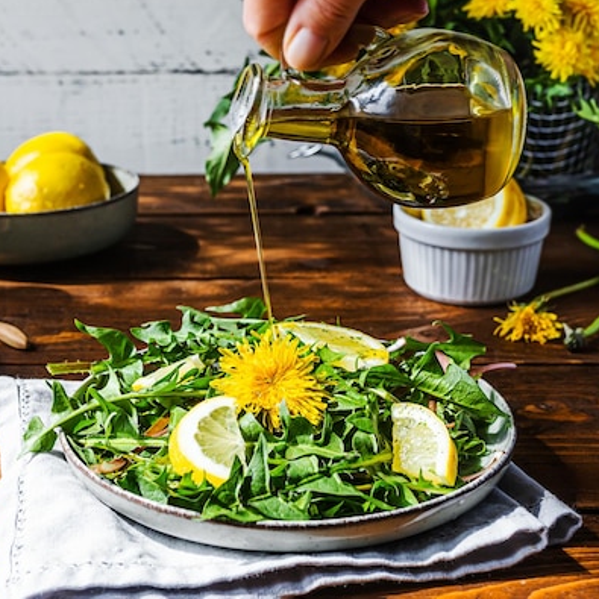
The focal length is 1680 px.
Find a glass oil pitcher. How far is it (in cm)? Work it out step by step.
Position in the image: (401, 117)
Edges: (231, 108), (525, 120)
Apparent size = √((525 - 231)² + (120 - 108)²) = 294 px
Real size ≈ 14.9 cm
Depth = focal length · real size / apparent size = 1680 · 14.9 / 294 = 85.1 cm
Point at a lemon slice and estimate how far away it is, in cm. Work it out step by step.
Position in the image: (338, 343)
Edges: (275, 323), (388, 360)
Apparent size = √((388 - 275)² + (360 - 323)²) = 119 px
Real size ≈ 6.4 cm
Depth = focal length · real size / apparent size = 1680 · 6.4 / 119 = 90.4 cm
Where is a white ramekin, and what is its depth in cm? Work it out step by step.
Position in the image: (472, 258)
Edges: (401, 260), (540, 254)
Apparent size = √((540 - 401)² + (260 - 254)²) = 139 px
Real size ≈ 8.8 cm
Depth = focal length · real size / apparent size = 1680 · 8.8 / 139 = 106.4 cm
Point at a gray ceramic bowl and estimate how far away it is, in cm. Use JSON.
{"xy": [31, 226], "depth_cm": 112.0}
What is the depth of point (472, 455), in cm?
81.6
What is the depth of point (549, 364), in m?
0.982
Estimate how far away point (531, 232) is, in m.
1.055
